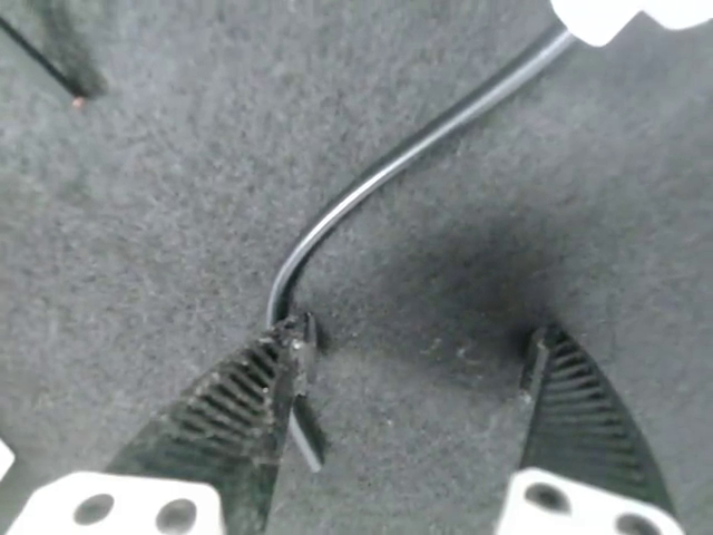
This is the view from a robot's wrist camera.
[request] Which is closer: the dark lead at pixel (379, 167), the spot at (347, 517)?
[reply] dark lead at pixel (379, 167)
[request] depth from camera for the spot at (19, 191)
I need it in meters. Number only.
[reply] 0.103
[request] How far is the spot at (320, 36) from the dark lead at pixel (379, 167)? I need it in meters. Number only.
[reply] 0.025
[request] Find the depth of the spot at (633, 502). I need it in meters. Number only.
[reply] 0.071
[request] What's the z-distance of the spot at (440, 177) from the camera? I need it in meters. Number only.
[reply] 0.098
[request] how far between the spot at (19, 191) and the spot at (440, 177)
I need it in meters. Number only.
[reply] 0.085
